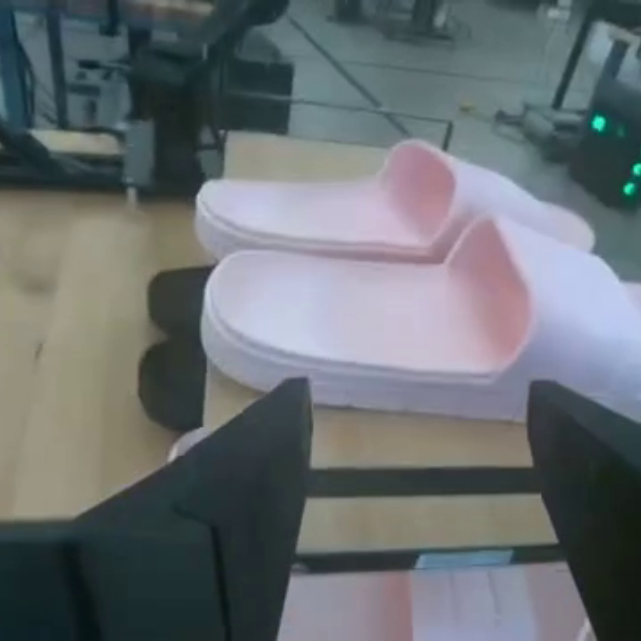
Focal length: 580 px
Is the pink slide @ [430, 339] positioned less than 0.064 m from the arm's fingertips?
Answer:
nope
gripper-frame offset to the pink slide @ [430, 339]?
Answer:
right: 0.023 m, down: 0.043 m, forward: 0.145 m
